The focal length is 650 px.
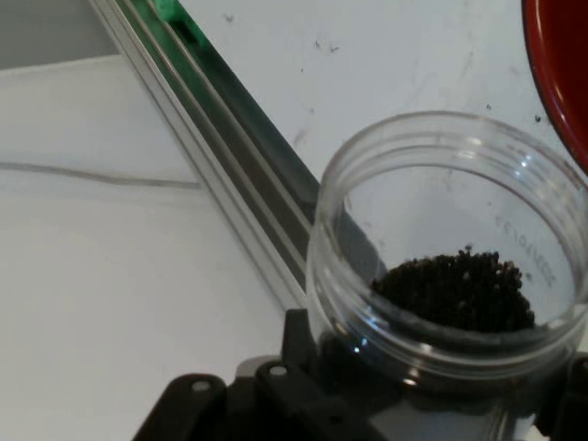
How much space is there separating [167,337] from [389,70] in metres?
0.343

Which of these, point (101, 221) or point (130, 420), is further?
point (101, 221)

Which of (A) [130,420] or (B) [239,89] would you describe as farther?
(B) [239,89]

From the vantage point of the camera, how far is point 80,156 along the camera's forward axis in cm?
73.4

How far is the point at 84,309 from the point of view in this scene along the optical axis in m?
0.606

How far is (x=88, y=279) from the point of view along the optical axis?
0.629 metres

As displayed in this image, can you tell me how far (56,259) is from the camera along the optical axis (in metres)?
0.637

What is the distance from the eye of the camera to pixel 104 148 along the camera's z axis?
29.48 inches

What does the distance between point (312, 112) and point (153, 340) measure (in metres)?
0.271

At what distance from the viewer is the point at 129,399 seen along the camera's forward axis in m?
0.554

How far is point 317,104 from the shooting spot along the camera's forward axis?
1.486 ft

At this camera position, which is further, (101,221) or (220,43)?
(101,221)

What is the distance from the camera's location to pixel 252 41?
1.678 ft

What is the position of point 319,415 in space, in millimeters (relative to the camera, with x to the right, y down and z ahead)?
(4, 34, 113)

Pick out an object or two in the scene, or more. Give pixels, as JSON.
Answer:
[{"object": "jar", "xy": [457, 257]}]

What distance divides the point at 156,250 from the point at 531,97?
45.2 cm

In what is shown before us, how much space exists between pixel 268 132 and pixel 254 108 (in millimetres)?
56

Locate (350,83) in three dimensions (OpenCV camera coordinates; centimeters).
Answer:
(3.6, -8.7, 41.4)
